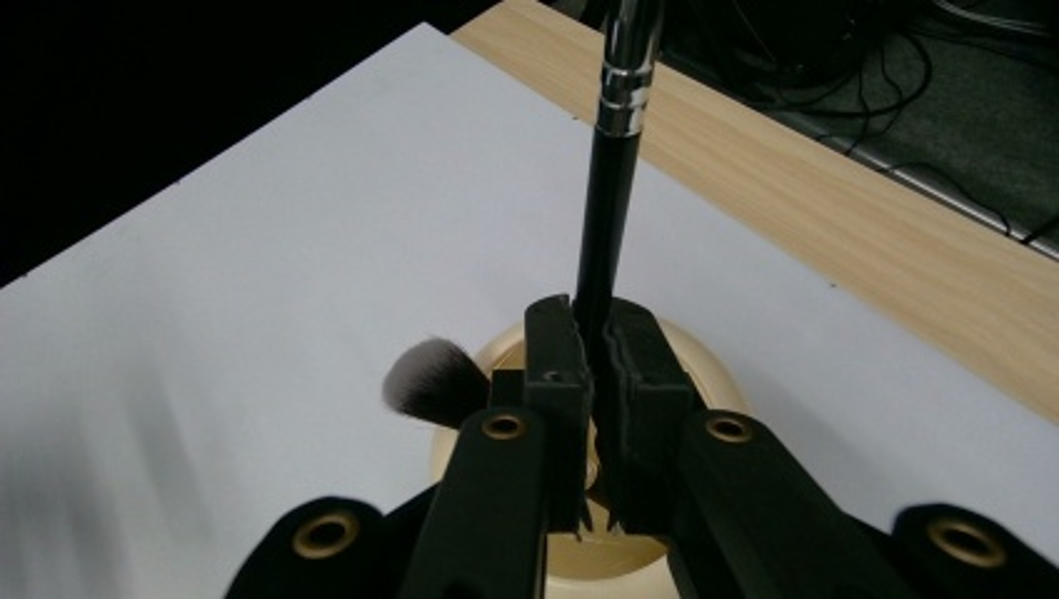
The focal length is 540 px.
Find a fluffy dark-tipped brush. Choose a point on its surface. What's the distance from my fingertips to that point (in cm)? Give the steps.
Where the fingertips would meet: pixel (571, 331), depth ≈ 11.2 cm
Fluffy dark-tipped brush: pixel (435, 385), depth ≈ 15.1 cm
Forward = object depth − fingertip depth = 15.1 − 11.2 = 3.9 cm
Right of the fingertips ≈ -3.5 cm
Down from the fingertips ≈ 1.8 cm
Straight-line distance = √(forward² + right² + down²) = √(3.9² + (-3.5)² + 1.8²) = 5.5 cm
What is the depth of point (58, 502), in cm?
30.4
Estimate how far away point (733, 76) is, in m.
1.382
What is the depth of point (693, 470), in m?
0.067
